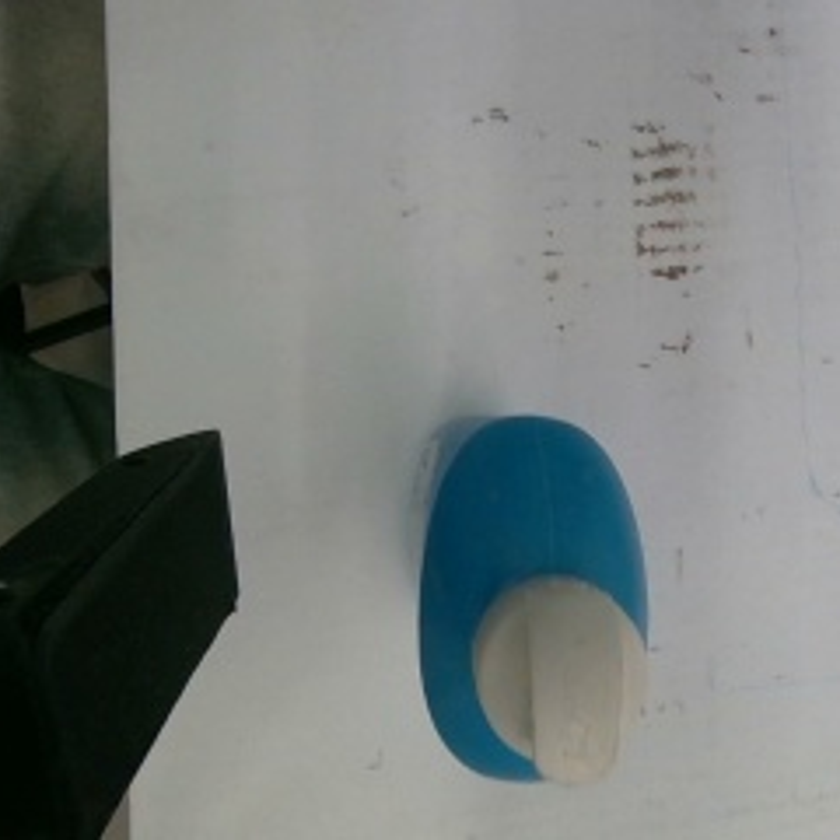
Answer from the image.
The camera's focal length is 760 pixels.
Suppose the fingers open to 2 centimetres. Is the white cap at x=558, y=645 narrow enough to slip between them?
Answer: no
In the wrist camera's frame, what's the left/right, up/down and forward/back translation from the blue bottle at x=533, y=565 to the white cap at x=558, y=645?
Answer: right 0.4 centimetres / down 1.2 centimetres / back 1.7 centimetres
